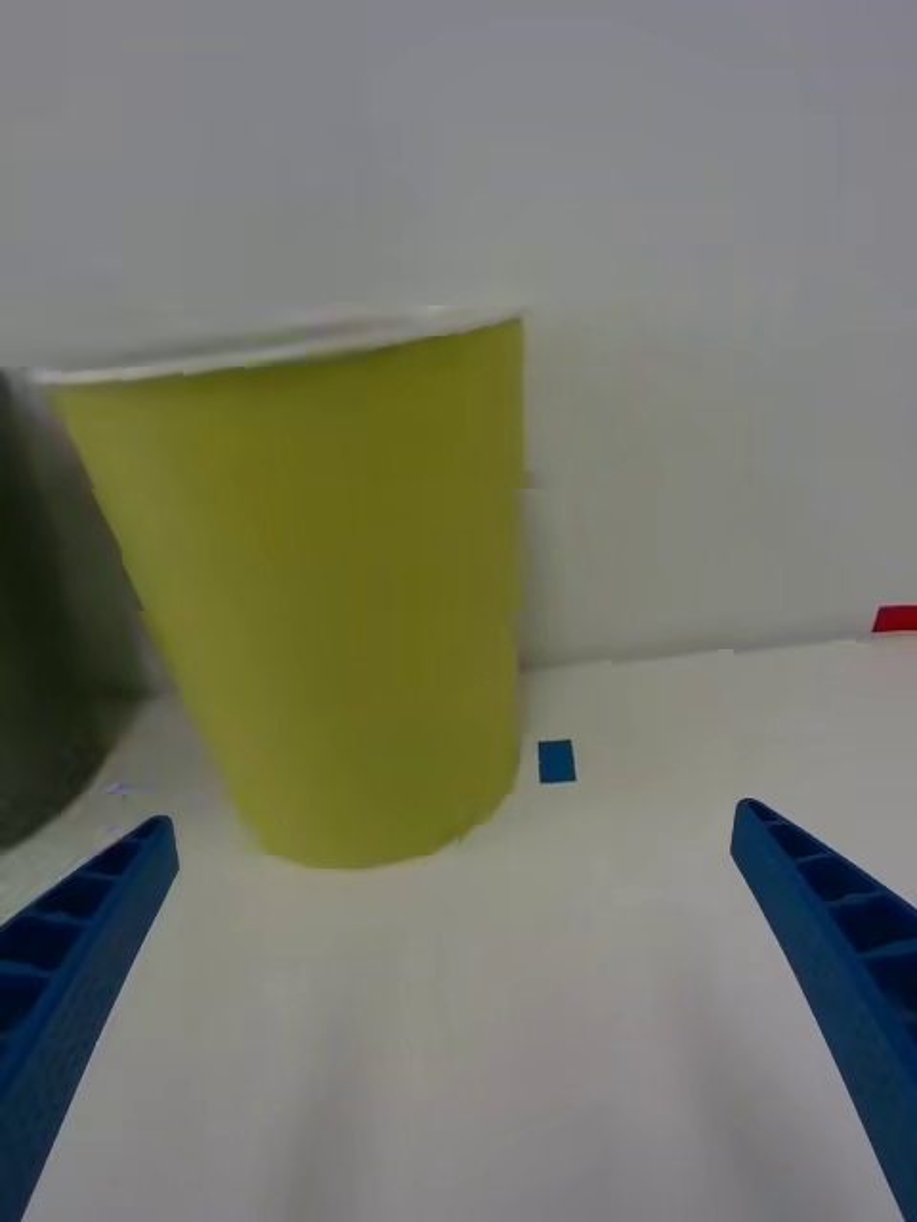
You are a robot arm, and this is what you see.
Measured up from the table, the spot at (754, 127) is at 29.3 cm.
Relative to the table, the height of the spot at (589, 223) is 26.0 cm.
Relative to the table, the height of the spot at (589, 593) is 5.0 cm.
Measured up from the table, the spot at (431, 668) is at 9.9 cm.
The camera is 24.8 cm above the table.
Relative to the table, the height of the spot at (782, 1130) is 0.0 cm.
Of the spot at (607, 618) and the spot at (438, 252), the spot at (607, 618) is lower.
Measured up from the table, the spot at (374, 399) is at 21.0 cm.
